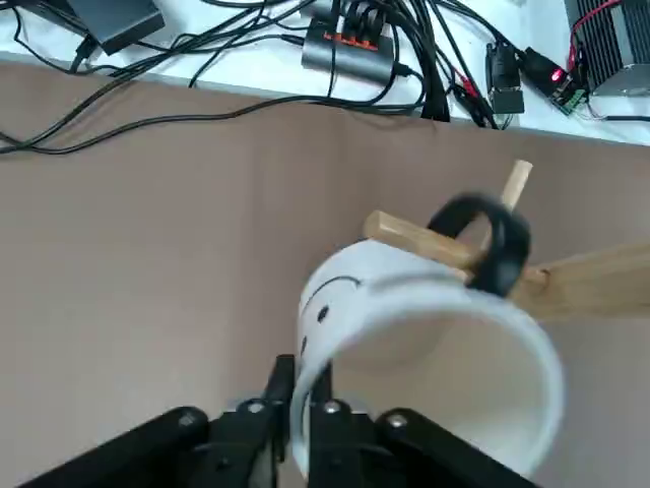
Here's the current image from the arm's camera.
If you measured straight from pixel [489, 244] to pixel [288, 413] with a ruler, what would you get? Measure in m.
0.093m.

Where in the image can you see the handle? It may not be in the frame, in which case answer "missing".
[488, 240]

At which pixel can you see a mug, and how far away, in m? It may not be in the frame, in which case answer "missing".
[427, 351], 0.214m

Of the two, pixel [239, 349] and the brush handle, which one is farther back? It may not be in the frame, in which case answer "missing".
missing

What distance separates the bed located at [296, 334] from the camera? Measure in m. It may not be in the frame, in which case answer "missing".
missing

